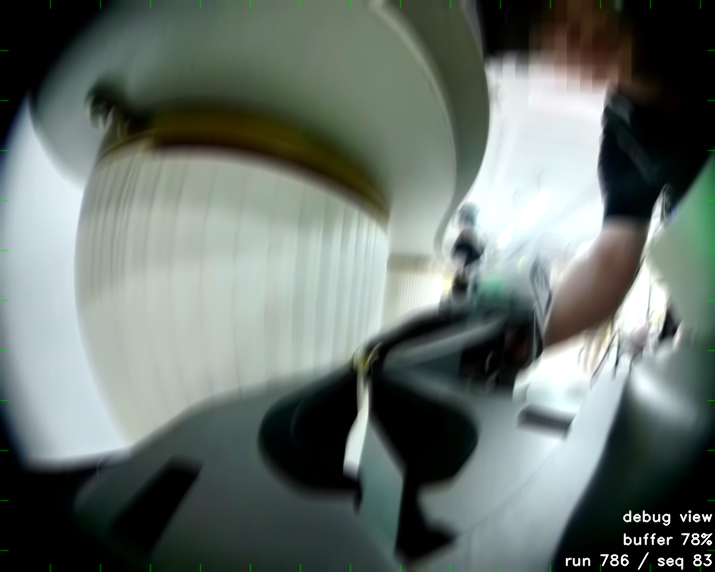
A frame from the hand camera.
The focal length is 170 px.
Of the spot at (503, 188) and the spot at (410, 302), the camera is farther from the spot at (503, 188).
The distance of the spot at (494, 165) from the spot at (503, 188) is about 0.76 m.
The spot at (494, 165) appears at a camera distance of 1.98 m.
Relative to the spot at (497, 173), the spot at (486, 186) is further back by 0.45 m.
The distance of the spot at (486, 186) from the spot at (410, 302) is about 3.53 m.
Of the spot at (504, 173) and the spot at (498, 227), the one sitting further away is the spot at (498, 227).
